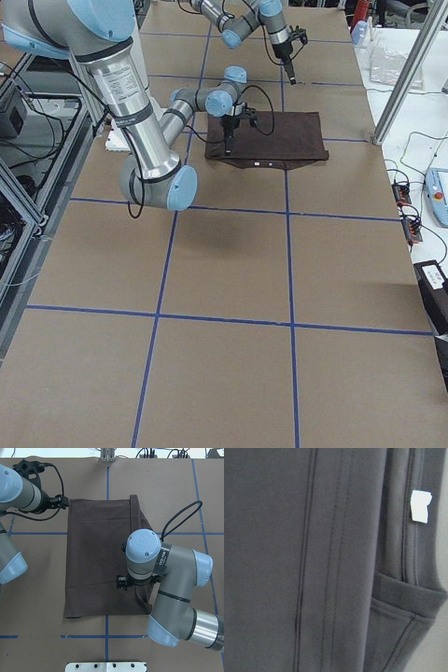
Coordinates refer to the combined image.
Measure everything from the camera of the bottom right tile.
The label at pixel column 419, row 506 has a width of 12 millimeters.
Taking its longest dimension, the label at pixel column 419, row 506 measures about 19 millimeters.
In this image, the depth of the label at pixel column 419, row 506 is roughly 158 millimeters.
